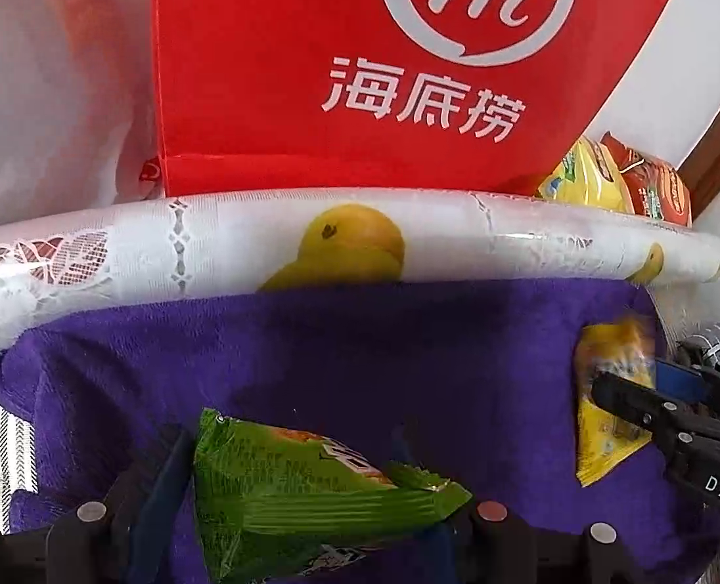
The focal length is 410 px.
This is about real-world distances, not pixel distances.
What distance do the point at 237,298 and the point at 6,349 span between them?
98 mm

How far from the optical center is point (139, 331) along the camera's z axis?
0.409ft

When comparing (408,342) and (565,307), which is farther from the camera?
(565,307)

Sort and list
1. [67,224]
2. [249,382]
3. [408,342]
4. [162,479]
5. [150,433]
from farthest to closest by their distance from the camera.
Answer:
[408,342], [249,382], [150,433], [67,224], [162,479]

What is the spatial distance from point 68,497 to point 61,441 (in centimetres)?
1.8

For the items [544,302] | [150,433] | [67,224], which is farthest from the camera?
[544,302]

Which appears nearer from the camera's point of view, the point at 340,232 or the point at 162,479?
the point at 162,479

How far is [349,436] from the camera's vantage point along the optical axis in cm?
15.8

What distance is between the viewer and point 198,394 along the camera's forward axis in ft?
0.461

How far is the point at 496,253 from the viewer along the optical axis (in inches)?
6.88

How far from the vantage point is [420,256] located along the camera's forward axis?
0.516 ft

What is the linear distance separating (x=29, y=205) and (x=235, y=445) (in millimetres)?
127

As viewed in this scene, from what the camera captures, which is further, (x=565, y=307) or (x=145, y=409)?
(x=565, y=307)

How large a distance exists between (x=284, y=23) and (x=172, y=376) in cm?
13.6

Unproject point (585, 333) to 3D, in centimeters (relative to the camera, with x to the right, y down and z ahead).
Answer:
(13.9, 2.1, 21.9)

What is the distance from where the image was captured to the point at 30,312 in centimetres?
10.3

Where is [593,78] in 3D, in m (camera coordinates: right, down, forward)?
(0.124, -0.110, 0.161)

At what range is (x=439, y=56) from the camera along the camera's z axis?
14.1 cm

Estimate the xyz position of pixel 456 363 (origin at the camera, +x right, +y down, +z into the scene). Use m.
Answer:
(0.048, 0.034, 0.192)

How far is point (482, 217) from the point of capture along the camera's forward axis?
16.9cm

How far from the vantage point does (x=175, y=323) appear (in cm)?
13.0

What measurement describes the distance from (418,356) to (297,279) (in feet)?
0.239

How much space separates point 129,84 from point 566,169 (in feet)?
0.941
